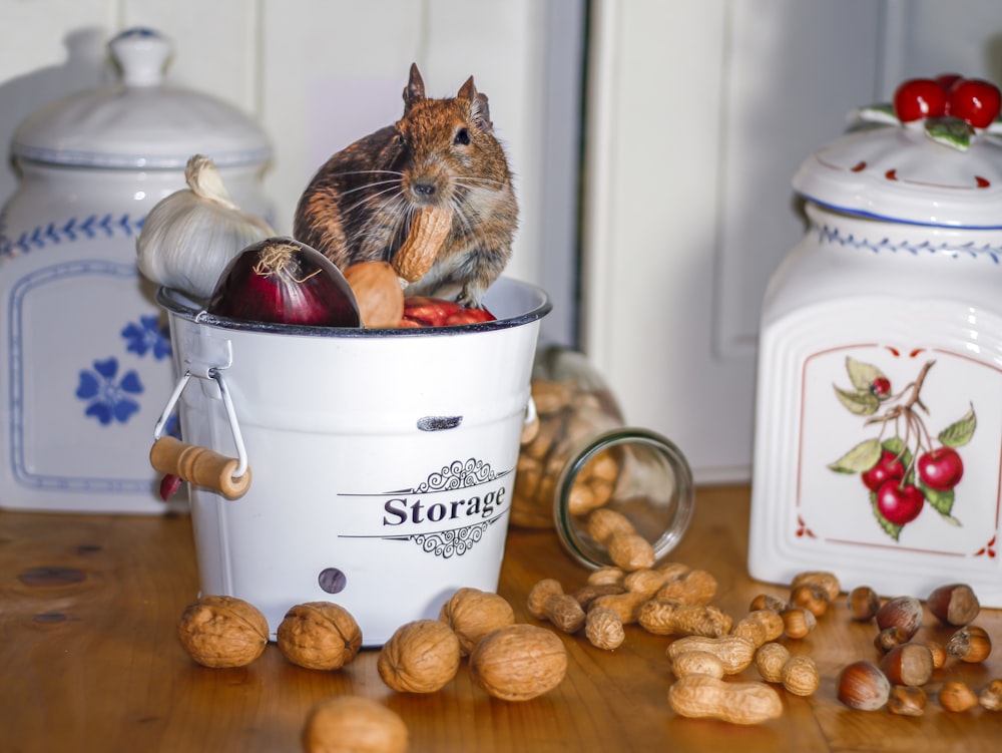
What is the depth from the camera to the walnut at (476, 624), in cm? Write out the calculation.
Edge pixels: (459, 646), (513, 609)
Real size across the view ≈ 3.5 cm
Size in the image = √((513 - 459)² + (646 - 609)²) = 65 px
Focal length ≈ 1240 px
Distance = focal length × real size / size in the image = 1240 × 3.5 / 65 = 66.8 cm
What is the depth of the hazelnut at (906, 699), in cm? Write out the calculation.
Edge pixels: (887, 700), (926, 700)
Real size across the view ≈ 2.0 cm
Size in the image = 926 - 887 = 39 px
Distance = focal length × real size / size in the image = 1240 × 2.0 / 39 = 63.6 cm
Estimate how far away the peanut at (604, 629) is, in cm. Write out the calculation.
Edge pixels: (604, 607), (604, 650)
Real size across the view ≈ 2.5 cm
Size in the image = 650 - 607 = 43 px
Distance = focal length × real size / size in the image = 1240 × 2.5 / 43 = 72.1 cm
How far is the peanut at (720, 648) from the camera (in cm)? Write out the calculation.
Edge pixels: (669, 645), (752, 662)
Real size across the view ≈ 4.6 cm
Size in the image = √((752 - 669)² + (662 - 645)²) = 85 px
Distance = focal length × real size / size in the image = 1240 × 4.6 / 85 = 67.1 cm
